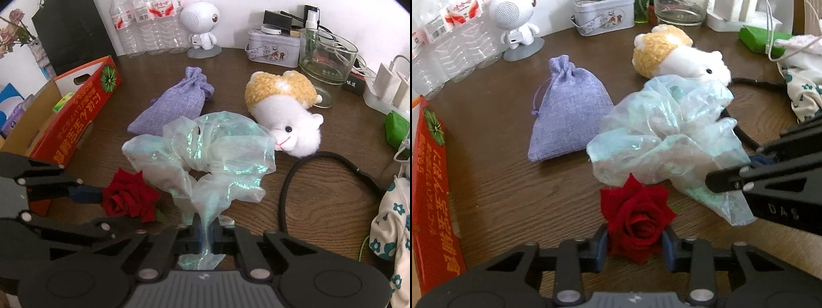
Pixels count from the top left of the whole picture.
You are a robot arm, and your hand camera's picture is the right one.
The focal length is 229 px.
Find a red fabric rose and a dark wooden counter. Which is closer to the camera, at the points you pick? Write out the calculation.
Red fabric rose: pixel (636, 227), depth ≈ 14.2 cm
Dark wooden counter: pixel (494, 194), depth ≈ 19.4 cm
Compare the depths: 14.2 < 19.4
Answer: red fabric rose
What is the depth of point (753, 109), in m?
0.25
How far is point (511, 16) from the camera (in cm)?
25.6
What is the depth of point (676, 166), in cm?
16.7
